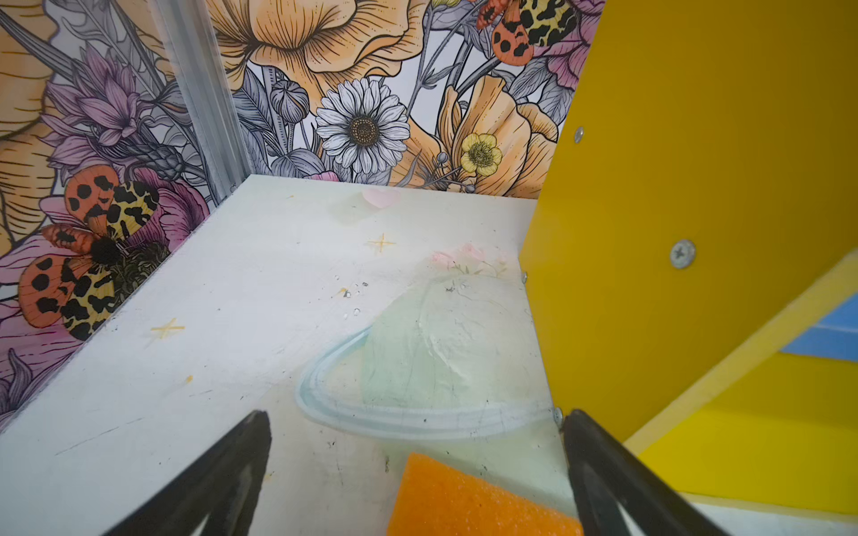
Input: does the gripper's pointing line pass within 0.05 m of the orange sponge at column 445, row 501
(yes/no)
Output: No.
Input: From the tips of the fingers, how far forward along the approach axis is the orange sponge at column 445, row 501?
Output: Approx. 2 cm.
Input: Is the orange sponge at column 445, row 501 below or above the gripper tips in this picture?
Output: Below.
